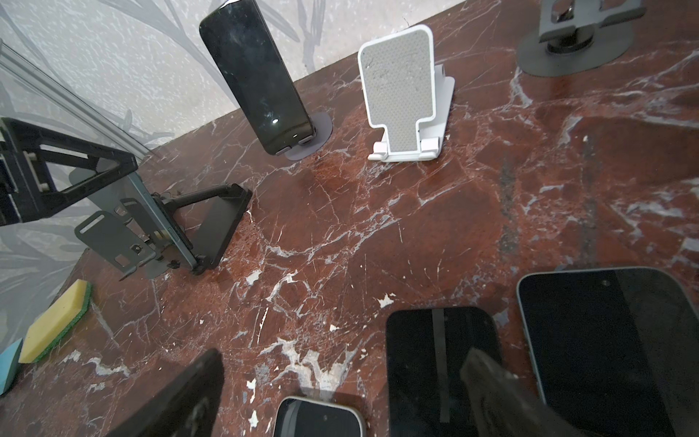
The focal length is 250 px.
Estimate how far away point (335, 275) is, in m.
0.232
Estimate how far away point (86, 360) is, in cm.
34.9
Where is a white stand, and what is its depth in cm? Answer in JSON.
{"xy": [430, 141], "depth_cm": 23.1}
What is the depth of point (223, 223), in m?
0.344
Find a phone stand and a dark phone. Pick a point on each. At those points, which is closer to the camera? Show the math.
Phone stand: at (409, 90), depth ≈ 21.5 cm
Dark phone: at (234, 31), depth ≈ 25.9 cm
Depths: 21.5 < 25.9
Closer to the camera: phone stand
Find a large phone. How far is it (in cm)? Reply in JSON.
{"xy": [612, 322], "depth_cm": 13.2}
